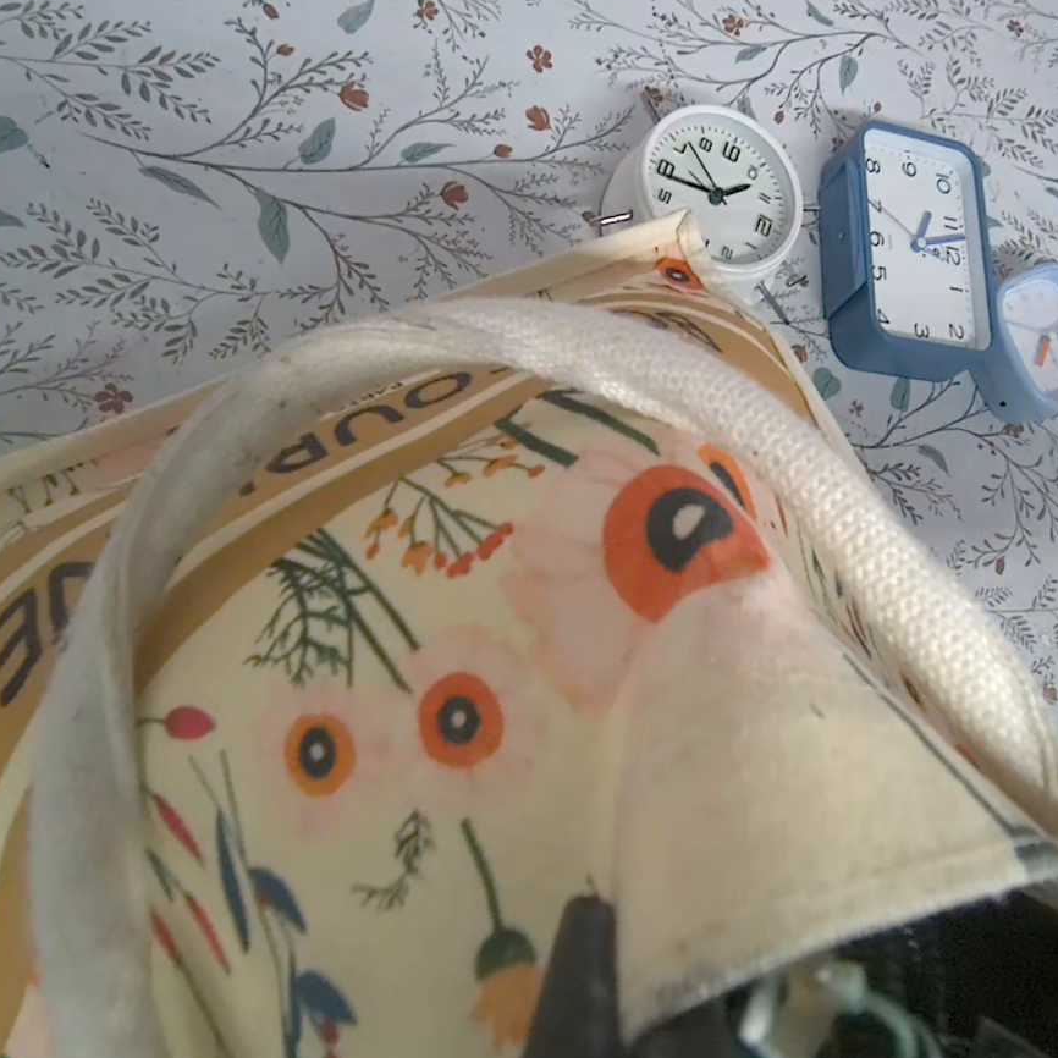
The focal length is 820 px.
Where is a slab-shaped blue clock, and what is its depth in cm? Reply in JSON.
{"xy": [907, 257], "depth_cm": 50.4}
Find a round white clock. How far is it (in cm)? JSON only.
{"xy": [711, 170], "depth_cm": 45.3}
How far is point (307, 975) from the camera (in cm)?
13.1
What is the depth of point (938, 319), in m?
0.50
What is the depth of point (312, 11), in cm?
44.8
